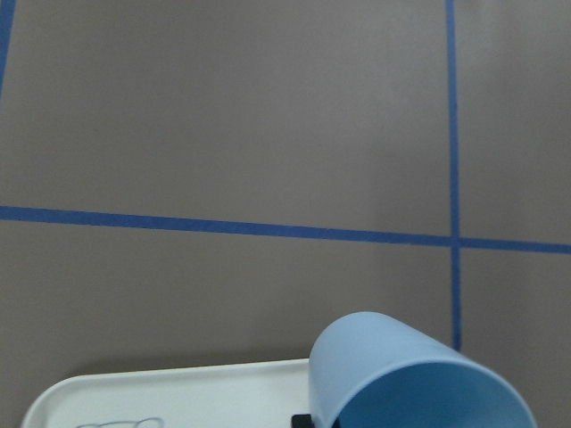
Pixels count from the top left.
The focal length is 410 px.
Compute the depth of the surface at [500, 44] in camera coordinates. Measure in mm.
Around 452mm.

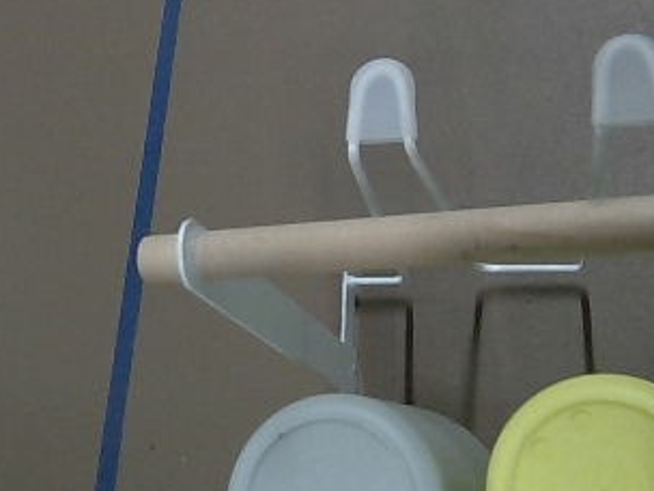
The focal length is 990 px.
Compute the depth of the surface at [242, 304] in camera coordinates. Measure in mm.
Around 300mm.

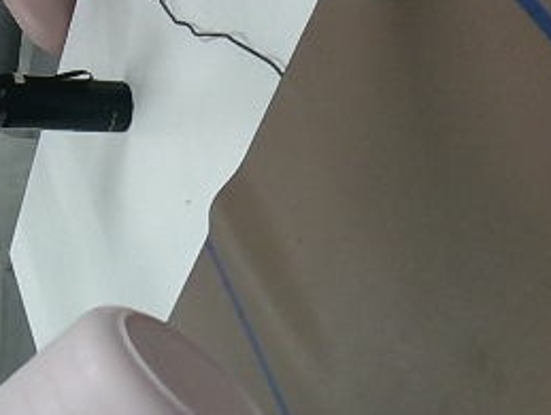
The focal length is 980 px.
Compute the depth of the surface at [186, 15] in camera coordinates. Measure in mm.
Around 1220mm.

